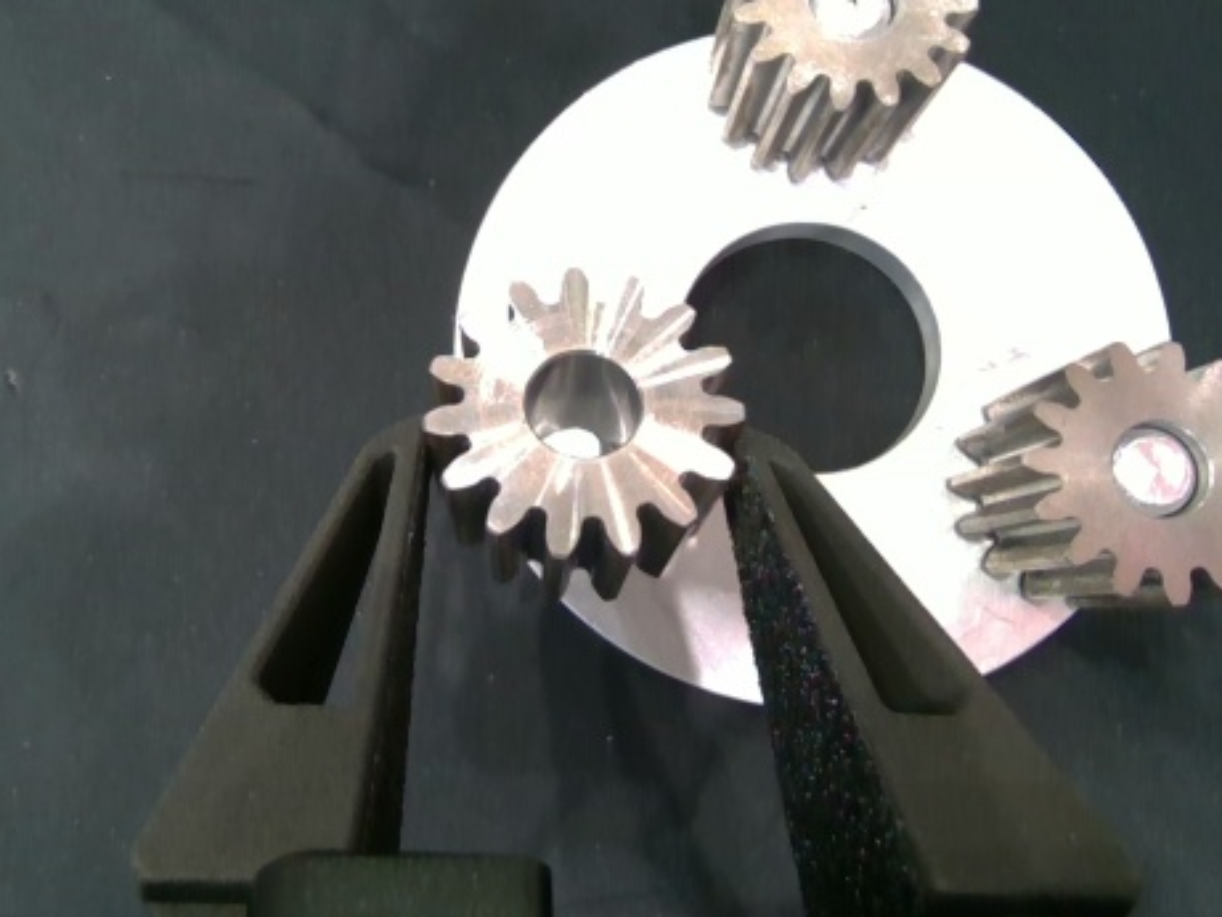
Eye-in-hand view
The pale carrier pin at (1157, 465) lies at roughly 14 centimetres from the camera.
